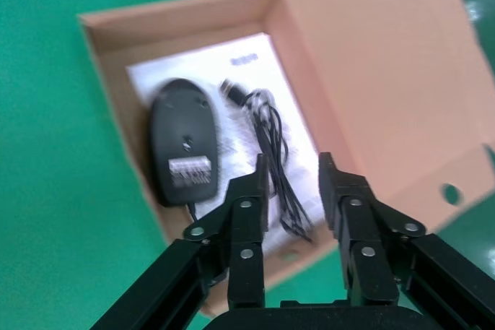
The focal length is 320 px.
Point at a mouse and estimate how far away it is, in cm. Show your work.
Location: (181, 117)
Edge pixels: (176, 78), (190, 203)
Size in the image = √((190 − 176)² + (203 − 78)²) = 126 px
True size ≈ 11.4 cm
Distance = focal length × true size / size in the image = 320 × 11.4 / 126 = 29.0 cm
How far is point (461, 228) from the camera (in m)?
0.44
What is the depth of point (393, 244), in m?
0.10
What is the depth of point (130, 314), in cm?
6.8
